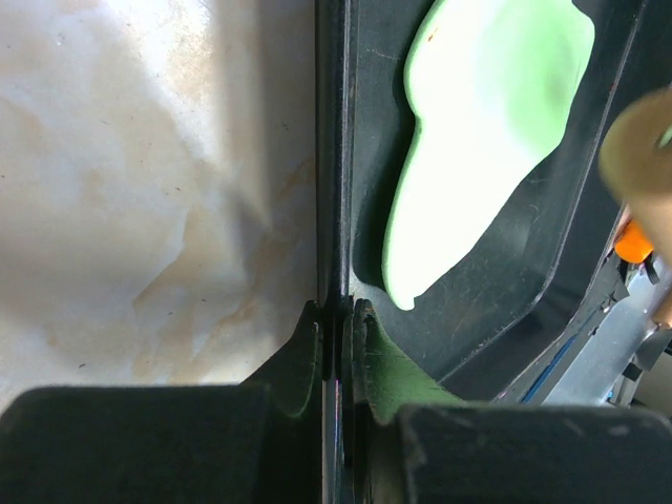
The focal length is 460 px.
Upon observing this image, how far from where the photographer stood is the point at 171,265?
4.50 inches

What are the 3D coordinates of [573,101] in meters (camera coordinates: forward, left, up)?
(0.222, -0.118, 0.075)

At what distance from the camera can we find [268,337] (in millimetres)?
150

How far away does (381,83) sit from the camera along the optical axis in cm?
13.4

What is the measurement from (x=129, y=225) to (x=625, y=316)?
25.45 inches

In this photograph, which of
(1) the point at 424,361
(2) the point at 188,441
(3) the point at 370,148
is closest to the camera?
(2) the point at 188,441

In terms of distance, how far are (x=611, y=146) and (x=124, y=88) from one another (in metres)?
0.150

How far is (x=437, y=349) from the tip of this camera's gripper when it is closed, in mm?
108

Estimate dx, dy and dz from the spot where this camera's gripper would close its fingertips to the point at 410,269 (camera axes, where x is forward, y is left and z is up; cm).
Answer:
(2.6, -2.6, 1.3)

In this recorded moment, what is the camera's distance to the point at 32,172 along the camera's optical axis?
86mm

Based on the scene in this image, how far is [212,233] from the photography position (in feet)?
0.388

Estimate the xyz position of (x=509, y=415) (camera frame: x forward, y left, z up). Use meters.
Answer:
(0.033, -0.013, -0.012)

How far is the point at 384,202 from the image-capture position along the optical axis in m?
0.158

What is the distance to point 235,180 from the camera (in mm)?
116

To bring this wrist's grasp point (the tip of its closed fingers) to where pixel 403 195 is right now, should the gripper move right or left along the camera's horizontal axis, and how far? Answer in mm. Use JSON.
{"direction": "right", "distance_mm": 21}

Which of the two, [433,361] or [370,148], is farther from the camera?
[433,361]

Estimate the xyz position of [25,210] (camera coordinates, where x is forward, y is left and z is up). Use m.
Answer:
(0.088, 0.060, 0.008)

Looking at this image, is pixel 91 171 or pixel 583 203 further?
pixel 583 203

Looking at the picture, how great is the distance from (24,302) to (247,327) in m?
0.061

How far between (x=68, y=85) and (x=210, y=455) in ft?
0.262

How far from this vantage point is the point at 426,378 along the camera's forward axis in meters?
0.088

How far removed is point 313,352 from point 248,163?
0.051m

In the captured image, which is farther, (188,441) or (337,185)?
(337,185)

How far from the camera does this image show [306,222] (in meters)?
0.139

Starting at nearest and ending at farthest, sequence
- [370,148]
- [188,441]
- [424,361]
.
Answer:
[188,441], [370,148], [424,361]

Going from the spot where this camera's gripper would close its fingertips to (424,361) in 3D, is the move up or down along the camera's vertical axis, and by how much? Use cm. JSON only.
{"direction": "down", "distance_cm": 3.7}
